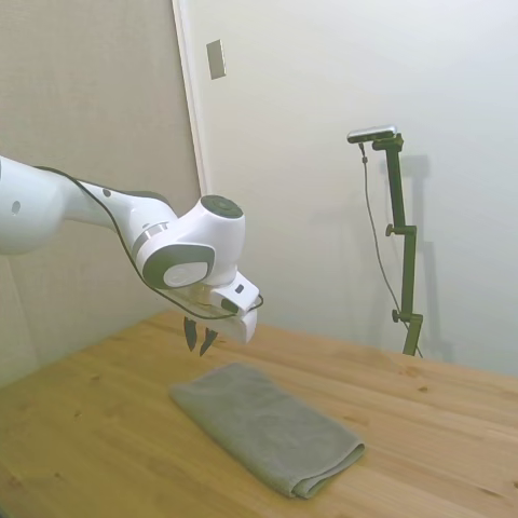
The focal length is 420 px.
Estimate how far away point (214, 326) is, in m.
0.775
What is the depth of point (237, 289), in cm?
72.0
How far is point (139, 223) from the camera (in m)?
0.641
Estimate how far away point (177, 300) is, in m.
0.785
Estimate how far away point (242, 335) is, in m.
0.752
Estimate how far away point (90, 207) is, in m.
0.617
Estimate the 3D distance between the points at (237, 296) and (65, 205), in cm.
31.4
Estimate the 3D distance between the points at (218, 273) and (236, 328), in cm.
12.3
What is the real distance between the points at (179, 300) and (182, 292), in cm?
2.0
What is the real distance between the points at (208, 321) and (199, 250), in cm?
19.8
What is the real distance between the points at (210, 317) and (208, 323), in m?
0.016
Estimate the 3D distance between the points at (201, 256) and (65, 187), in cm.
20.5
